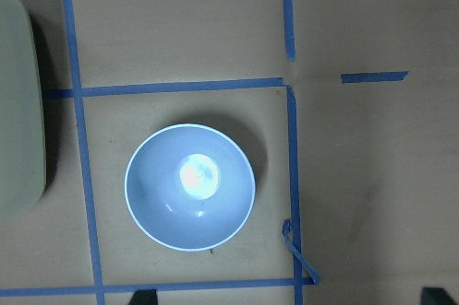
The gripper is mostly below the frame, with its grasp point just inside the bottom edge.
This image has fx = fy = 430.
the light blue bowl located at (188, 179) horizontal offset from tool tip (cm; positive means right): -9
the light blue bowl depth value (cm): 49
